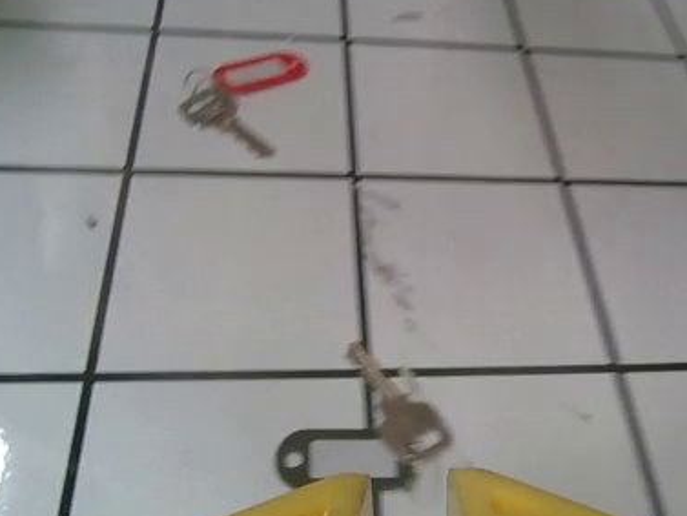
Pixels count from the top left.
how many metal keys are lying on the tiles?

two keys

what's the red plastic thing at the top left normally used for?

labelling keys

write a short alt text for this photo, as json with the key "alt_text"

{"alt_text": "metal keys with plastic tags lying on a white tiled surface, with yellow gripper tips at the bottom edge"}

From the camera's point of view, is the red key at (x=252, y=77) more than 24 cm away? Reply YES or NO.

YES

